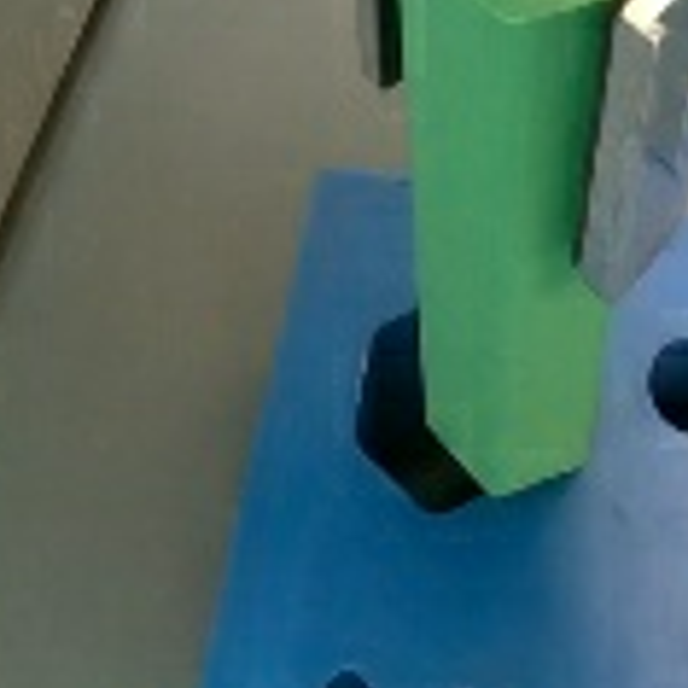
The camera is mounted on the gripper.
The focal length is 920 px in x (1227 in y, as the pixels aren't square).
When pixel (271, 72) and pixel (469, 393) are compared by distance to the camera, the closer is pixel (469, 393).
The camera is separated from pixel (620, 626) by 0.180 metres.
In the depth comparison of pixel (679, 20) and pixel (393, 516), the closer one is pixel (679, 20).
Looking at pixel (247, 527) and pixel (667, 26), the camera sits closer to pixel (667, 26).
